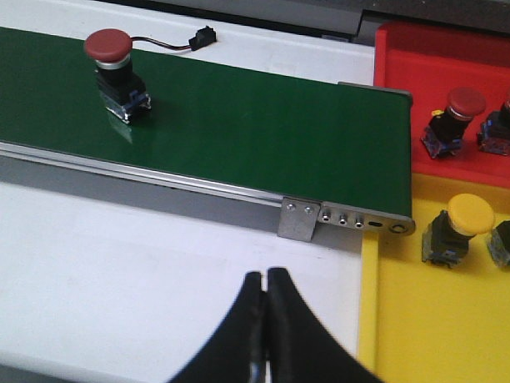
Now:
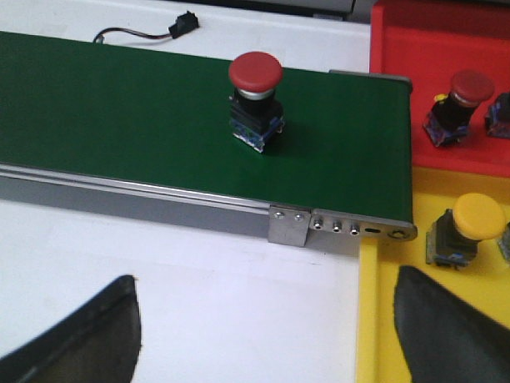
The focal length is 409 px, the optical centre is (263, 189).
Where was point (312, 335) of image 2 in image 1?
hidden
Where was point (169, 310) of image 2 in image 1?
[184, 293]
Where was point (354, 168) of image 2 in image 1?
[359, 168]
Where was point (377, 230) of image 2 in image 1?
[379, 224]
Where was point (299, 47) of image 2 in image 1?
[309, 64]
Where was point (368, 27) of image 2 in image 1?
[373, 48]
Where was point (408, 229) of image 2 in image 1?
[407, 223]
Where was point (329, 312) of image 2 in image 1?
[332, 301]
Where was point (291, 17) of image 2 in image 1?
[301, 37]
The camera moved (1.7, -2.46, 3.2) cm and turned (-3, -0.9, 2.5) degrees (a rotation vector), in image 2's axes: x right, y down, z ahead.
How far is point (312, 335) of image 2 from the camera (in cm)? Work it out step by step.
Same point in image 1: hidden, so can't triangulate
Estimated depth ~ 33.5 cm
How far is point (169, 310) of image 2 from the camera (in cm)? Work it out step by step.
Same point in image 1: (184, 293)
Lens distortion: small
Without the rotation = (184, 293) rotated by (3, 0.9, -2.5) degrees = (196, 273)
Disparity in y = 273 - 310 = -37 px
Pixels from centre = 273 - 189 = 84 px
Depth = (focal length * move down - pixels from centre * move ahead) / disparity = (409 * (-2.46) - 84 * 3.2) / (-37) = (-1006.14 - 268.8) / (-37) = -1274.94 / (-37) = 34.5 cm
